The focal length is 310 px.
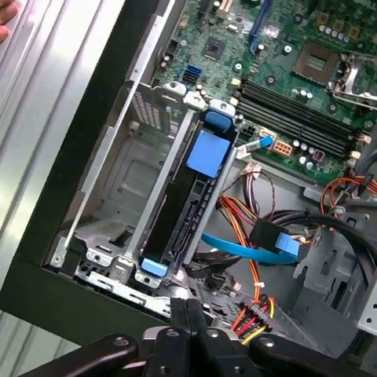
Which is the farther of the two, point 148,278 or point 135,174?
point 135,174

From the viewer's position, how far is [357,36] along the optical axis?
367mm

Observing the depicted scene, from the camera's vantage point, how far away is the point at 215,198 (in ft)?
0.727

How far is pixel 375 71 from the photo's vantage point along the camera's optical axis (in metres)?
0.368

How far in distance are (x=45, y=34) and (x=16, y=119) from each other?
10.9 centimetres

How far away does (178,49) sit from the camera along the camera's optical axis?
1.165 feet

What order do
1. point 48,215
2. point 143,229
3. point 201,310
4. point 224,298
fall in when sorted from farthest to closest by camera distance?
1. point 224,298
2. point 143,229
3. point 48,215
4. point 201,310

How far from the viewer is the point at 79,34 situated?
1.204 ft

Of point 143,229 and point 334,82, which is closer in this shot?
point 143,229

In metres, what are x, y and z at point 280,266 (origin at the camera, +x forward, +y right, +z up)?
(0.373, 0.107, -0.092)

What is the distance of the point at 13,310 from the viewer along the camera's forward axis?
0.610ft

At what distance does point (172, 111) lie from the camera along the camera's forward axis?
252mm

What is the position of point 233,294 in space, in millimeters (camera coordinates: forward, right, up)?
(333, 48, -114)

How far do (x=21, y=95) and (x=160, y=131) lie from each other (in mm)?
179

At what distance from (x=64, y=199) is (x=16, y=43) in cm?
28.5

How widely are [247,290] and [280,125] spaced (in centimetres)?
19.5

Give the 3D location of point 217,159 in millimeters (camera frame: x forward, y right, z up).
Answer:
(211, 19, 19)

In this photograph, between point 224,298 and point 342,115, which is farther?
point 342,115

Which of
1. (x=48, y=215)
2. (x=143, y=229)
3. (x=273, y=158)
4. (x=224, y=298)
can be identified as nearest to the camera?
(x=48, y=215)

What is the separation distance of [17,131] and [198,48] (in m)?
0.236

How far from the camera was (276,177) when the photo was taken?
37.1 centimetres

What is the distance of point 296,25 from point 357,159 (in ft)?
0.551

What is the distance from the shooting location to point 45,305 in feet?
0.615
